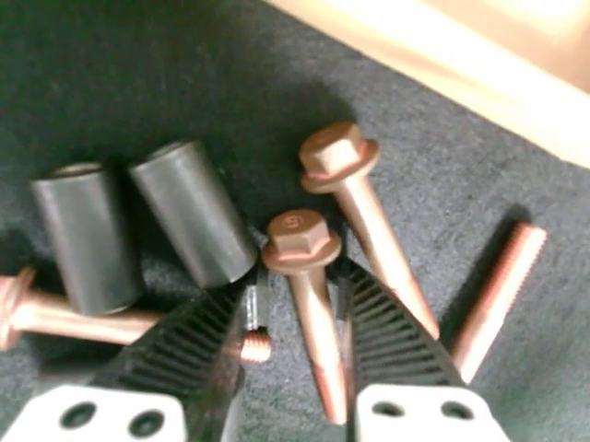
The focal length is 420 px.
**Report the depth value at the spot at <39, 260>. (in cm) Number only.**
11.2

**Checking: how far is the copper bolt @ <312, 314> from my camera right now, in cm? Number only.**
11.1

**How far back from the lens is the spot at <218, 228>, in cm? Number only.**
9.8

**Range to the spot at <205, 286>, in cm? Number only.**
10.3

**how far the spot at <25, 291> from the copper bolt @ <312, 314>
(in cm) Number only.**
7.2

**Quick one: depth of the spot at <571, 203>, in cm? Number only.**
12.7

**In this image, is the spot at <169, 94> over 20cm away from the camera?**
No

